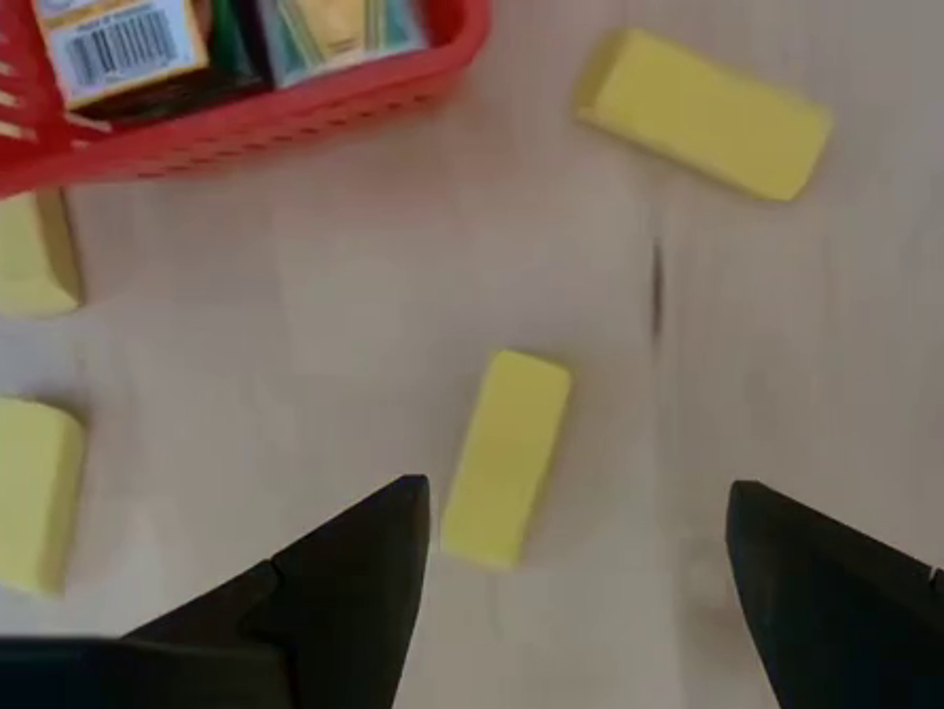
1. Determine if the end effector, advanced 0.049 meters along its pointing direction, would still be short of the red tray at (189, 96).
Yes
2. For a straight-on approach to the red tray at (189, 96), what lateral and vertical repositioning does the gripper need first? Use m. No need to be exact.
Relative to where the gripper currently aims, the red tray at (189, 96) lies 0.09 meters left and 0.07 meters up.
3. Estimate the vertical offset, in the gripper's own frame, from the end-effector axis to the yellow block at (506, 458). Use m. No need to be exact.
The up/down move of the end effector in its own frame that lines it up with the yellow block at (506, 458) is 0.02 meters down.
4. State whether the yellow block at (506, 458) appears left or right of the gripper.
Compared with the jaws, the yellow block at (506, 458) is off to the left.
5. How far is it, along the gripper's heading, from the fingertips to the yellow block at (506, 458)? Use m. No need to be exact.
In the gripper's forward direction, the gap from the tips to the yellow block at (506, 458) measures 0.06 meters.
